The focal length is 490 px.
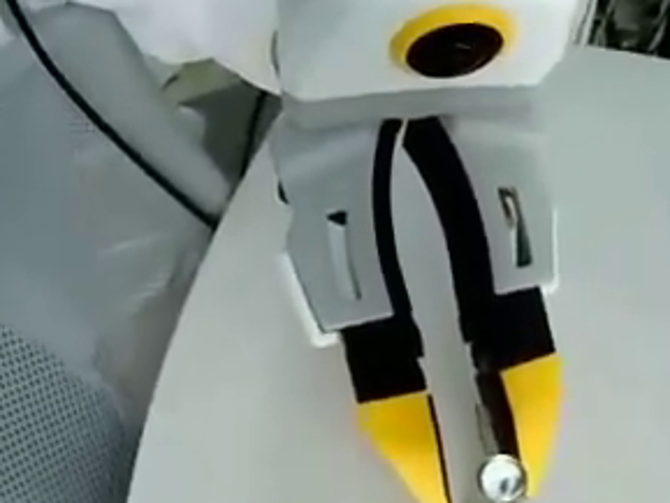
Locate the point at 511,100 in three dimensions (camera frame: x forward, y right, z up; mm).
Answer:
(140, 51, 48)

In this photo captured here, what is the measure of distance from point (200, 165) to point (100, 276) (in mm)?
97

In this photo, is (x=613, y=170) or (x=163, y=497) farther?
(x=613, y=170)

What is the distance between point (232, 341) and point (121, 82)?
0.168 meters

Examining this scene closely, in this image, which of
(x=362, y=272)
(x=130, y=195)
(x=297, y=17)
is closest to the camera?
(x=297, y=17)

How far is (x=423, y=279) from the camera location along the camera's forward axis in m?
0.241

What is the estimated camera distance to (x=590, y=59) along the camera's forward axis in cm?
42.1

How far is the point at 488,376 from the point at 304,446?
89 millimetres

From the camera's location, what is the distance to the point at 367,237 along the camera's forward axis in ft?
0.459

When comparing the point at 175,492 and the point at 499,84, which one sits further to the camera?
the point at 175,492

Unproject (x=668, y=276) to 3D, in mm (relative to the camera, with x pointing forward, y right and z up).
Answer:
(217, 173, -10)

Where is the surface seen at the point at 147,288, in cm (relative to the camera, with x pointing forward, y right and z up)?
(27.4, -11.1, -1.7)

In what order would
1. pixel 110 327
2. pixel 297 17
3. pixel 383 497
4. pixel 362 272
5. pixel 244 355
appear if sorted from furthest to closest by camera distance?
pixel 110 327, pixel 244 355, pixel 383 497, pixel 362 272, pixel 297 17

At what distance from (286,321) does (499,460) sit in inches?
5.69

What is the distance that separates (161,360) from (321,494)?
13.1 cm

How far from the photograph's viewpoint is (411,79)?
0.380ft

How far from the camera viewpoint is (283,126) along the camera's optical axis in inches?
5.70

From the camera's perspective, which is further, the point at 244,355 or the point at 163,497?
the point at 244,355

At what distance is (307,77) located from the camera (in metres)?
0.115

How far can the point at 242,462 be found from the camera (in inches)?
7.45

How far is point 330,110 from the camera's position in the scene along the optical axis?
131 mm

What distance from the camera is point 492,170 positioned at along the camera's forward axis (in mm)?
146

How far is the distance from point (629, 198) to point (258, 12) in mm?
238
